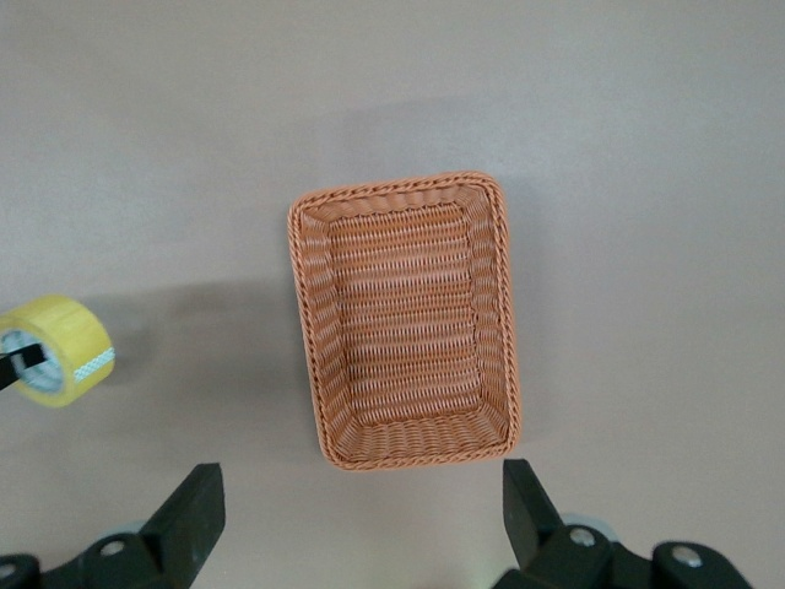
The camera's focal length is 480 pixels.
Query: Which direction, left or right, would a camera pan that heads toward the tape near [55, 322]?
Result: Left.
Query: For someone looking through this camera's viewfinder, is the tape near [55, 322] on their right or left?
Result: Left.
